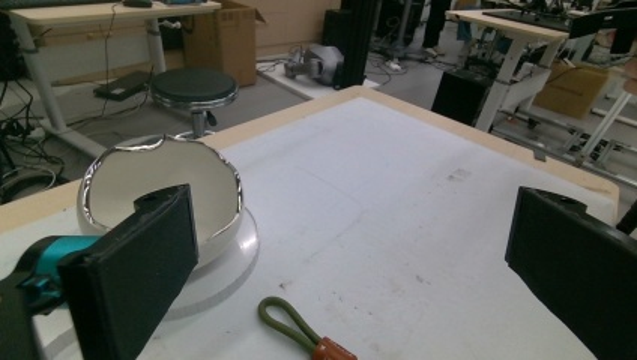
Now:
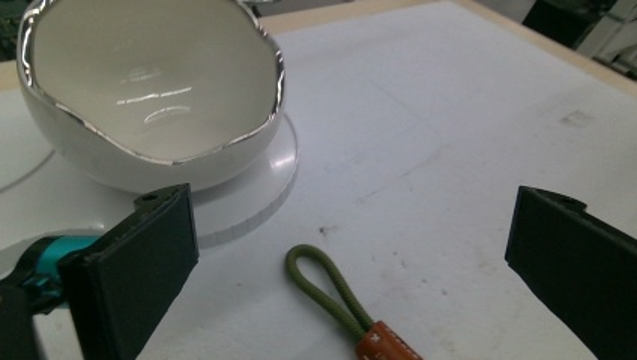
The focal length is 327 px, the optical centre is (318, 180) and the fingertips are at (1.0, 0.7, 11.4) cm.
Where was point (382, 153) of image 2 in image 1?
[319, 224]
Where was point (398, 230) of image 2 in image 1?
[335, 276]
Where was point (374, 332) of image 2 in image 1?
[322, 344]
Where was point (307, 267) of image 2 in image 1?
[274, 311]
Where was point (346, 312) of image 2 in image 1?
[302, 335]
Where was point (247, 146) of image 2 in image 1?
[223, 236]
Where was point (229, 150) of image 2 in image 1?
[211, 241]
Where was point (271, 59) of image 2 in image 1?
[231, 177]
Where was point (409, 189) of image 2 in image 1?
[340, 247]
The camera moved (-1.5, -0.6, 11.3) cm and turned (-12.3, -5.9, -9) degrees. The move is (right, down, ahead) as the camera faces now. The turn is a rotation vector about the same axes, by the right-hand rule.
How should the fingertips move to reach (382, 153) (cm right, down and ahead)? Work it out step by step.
In image 1: (319, 224)
Lens distortion: small
Without the rotation = (319, 224) rotated by (12.3, 5.9, 9) degrees = (351, 156)
Disparity in x = 351 − 382 = -31 px
Pixels from centre = 351 − 318 = 33 px
Depth = (focal length × move right − pixels from centre × move ahead) / disparity = (327 × (-1.5) − 33 × 11.3) / (-31) = (-490.5 − 372.9) / (-31) = -863.4 / (-31) = 27.9 cm
Right of the camera = (x − centre x) × depth / focal length = (382 − 318) × 27.9 / 327 = 5.5 cm
Down from the camera = (y − centre y) × depth / focal length = (153 − 180) × 27.9 / 327 = -2.3 cm
From the fingertips = (right, down, depth) − fingertips = (5.5, -2.3, 27.9) − (1.0, 0.7, 11.4) = (4.5, -3.0, 16.5) cm
Between the fingers? no
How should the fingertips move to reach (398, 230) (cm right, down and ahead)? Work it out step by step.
In image 1: (335, 276)
Lens distortion: small
Without the rotation = (335, 276) rotated by (12.3, 5.9, 9) degrees = (358, 208)
Disparity in x = 358 − 398 = -40 px
Pixels from centre = 358 − 318 = 40 px
Depth = (focal length × move right − pixels from centre × move ahead) / disparity = (327 × (-1.5) − 40 × 11.3) / (-40) = (-490.5 − 452) / (-40) = -942.5 / (-40) = 23.6 cm
Right of the camera = (x − centre x) × depth / focal length = (398 − 318) × 23.6 / 327 = 5.8 cm
Down from the camera = (y − centre y) × depth / focal length = (230 − 180) × 23.6 / 327 = 3.6 cm
From the fingertips = (right, down, depth) − fingertips = (5.8, 3.6, 23.6) − (1.0, 0.7, 11.4) = (4.8, 2.9, 12.2) cm
Between the fingers? no
